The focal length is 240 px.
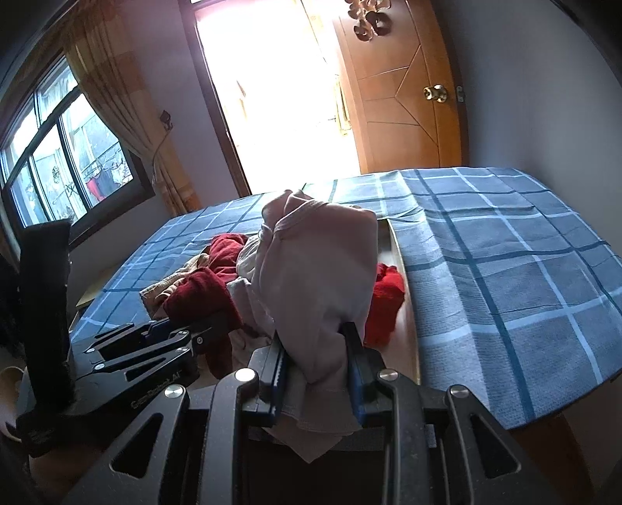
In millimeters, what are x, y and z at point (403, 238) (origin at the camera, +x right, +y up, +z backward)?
(126, 41, -319)

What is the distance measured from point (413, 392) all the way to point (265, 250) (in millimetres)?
84

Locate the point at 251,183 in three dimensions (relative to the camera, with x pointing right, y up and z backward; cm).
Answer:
(-36.3, 49.4, -130.6)

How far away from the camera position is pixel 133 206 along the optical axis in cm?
111.7

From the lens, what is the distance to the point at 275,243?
0.102 m

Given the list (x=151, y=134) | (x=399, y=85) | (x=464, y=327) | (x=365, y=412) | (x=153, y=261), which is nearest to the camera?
(x=365, y=412)

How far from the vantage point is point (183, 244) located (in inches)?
19.79

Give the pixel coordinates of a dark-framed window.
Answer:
[65, 147]

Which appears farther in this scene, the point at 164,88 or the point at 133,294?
the point at 164,88

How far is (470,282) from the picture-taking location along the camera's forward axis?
220 mm

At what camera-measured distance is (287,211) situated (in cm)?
10.7

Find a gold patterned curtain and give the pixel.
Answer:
(128, 116)

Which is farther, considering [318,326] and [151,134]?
[151,134]

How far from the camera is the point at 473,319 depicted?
0.184 metres

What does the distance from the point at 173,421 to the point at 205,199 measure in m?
1.358

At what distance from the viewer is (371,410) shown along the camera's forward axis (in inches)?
2.65

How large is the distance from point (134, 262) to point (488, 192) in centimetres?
86.7

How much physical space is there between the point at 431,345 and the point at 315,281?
0.144 meters

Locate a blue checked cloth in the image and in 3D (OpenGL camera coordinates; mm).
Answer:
[505,253], at (249, 19, -236)

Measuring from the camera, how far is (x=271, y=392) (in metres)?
0.075
